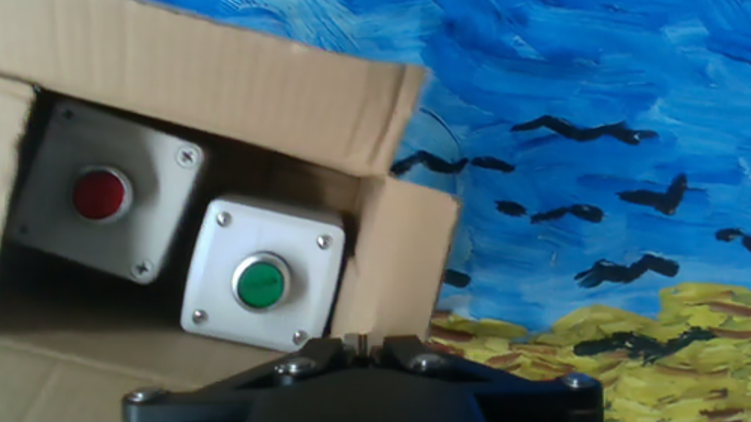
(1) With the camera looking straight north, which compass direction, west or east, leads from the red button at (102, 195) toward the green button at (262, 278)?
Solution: east
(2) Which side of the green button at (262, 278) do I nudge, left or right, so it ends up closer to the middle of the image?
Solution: left
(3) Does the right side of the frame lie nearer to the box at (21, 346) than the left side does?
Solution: no
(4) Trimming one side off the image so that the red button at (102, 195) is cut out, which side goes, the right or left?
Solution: left
